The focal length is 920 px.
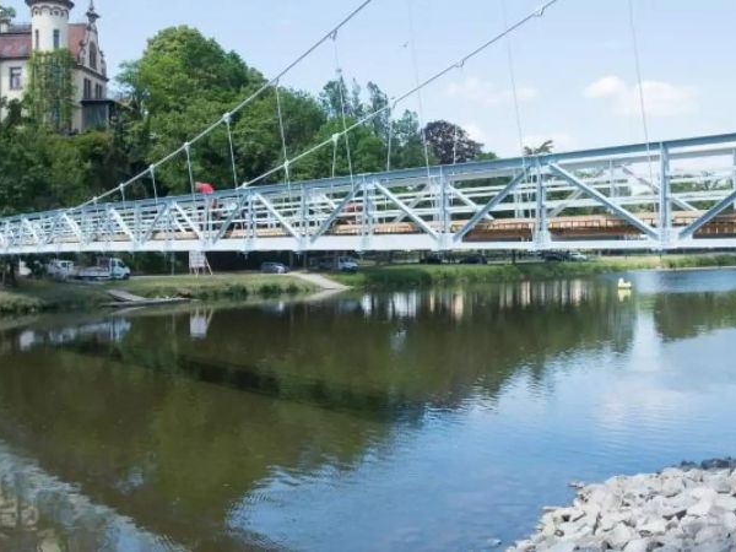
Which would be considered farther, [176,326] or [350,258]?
[350,258]

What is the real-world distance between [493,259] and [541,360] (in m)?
48.6

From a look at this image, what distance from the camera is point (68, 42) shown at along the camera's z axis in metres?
64.1

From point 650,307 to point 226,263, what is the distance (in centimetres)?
2822

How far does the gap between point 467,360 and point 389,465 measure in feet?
38.5

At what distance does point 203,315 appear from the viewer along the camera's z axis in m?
40.6

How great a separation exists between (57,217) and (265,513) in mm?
19279

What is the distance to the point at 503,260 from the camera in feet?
243

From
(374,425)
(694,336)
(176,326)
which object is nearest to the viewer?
(374,425)

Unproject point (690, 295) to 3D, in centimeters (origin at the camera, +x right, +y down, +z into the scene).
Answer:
(1767, 104, 4966)

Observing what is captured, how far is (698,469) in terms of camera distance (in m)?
13.1

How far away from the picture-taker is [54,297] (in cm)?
4217

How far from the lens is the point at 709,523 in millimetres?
9963

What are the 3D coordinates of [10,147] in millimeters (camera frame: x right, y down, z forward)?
(-17553, -6313, 46800)

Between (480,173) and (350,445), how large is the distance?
5454 mm

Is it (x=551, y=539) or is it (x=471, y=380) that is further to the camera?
(x=471, y=380)

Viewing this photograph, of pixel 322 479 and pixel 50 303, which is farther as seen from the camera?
pixel 50 303

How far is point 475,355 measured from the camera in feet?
91.5

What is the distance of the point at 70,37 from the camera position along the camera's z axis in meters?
65.0

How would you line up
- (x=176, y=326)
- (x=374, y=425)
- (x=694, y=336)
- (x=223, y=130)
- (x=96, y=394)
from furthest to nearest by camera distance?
(x=223, y=130), (x=176, y=326), (x=694, y=336), (x=96, y=394), (x=374, y=425)

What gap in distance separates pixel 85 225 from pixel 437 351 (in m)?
11.3

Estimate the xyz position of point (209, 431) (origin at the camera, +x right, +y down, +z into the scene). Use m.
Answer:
(-3.14, 3.08, 18.60)

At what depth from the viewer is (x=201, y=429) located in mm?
18721
